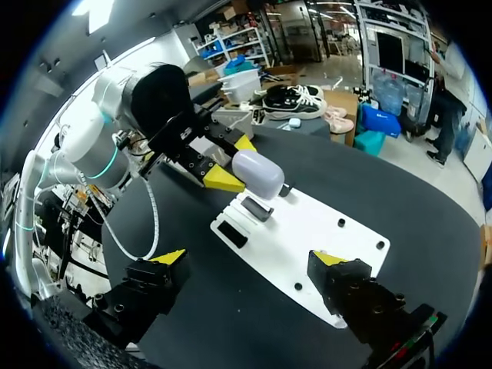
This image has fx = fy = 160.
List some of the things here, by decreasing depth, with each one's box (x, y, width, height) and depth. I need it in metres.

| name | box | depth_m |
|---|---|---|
| cardboard box | [188, 68, 32, 19] | 1.831 |
| white plastic bin | [218, 68, 41, 20] | 1.388 |
| cardboard box | [324, 90, 34, 57] | 0.863 |
| teal plastic bin | [354, 131, 31, 25] | 0.853 |
| pink sneaker | [323, 111, 31, 24] | 0.679 |
| black sneaker | [263, 93, 64, 27] | 0.633 |
| white plastic board | [211, 188, 179, 140] | 0.245 |

